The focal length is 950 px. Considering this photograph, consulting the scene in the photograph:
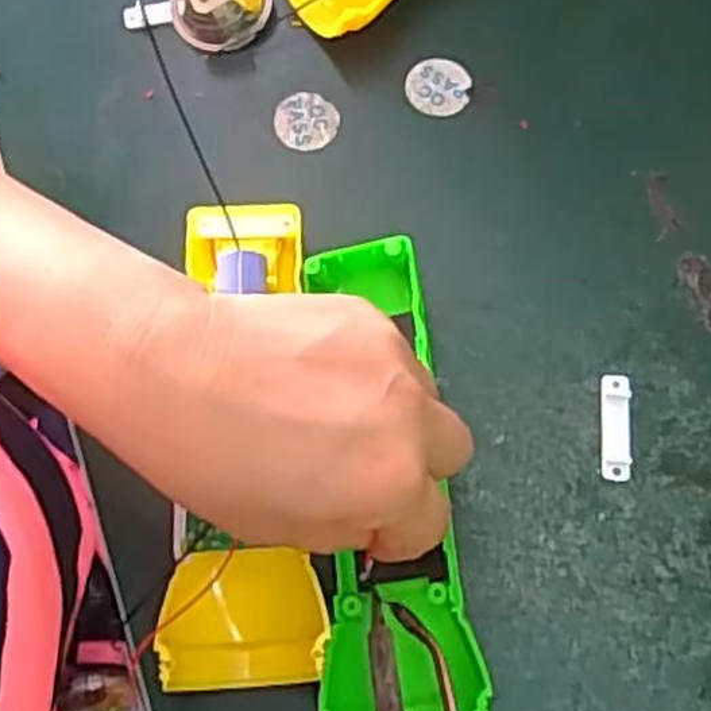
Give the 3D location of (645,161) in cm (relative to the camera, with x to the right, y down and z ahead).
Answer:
(11.6, -7.8, 37.1)

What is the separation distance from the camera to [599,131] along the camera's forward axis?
0.376 metres

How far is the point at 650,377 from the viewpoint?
0.351 meters

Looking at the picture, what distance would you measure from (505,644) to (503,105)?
0.204 meters

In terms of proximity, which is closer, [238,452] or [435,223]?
[238,452]

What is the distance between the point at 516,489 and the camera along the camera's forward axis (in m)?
0.344

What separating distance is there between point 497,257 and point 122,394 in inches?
6.76

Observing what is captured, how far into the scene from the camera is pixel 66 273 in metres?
0.262

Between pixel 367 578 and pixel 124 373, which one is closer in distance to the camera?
pixel 124 373

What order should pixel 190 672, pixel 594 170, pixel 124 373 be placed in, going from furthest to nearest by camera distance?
1. pixel 594 170
2. pixel 190 672
3. pixel 124 373

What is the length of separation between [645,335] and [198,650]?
190mm

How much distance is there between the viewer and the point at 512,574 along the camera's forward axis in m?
0.338

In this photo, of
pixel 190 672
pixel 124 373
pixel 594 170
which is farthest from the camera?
pixel 594 170

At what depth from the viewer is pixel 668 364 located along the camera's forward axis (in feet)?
1.156

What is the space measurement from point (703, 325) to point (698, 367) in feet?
0.054

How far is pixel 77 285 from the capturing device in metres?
0.259

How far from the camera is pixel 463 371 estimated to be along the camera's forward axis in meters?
0.355

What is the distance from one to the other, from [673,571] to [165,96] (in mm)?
267

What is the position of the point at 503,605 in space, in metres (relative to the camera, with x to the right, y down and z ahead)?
(0.050, 0.082, 0.336)

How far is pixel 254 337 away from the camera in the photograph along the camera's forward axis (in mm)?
260

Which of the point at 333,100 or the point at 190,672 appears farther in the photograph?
the point at 333,100

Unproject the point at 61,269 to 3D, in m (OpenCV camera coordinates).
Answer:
(-0.081, -0.025, 0.264)
